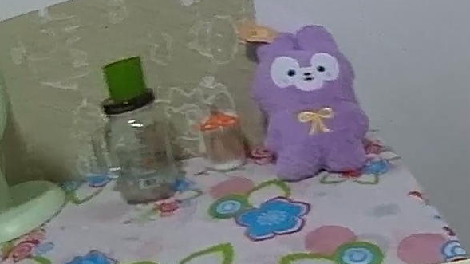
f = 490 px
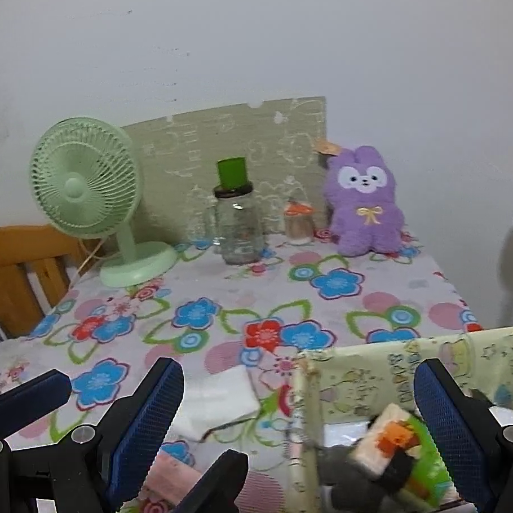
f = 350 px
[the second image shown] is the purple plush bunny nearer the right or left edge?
Right
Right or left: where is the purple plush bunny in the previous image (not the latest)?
Right
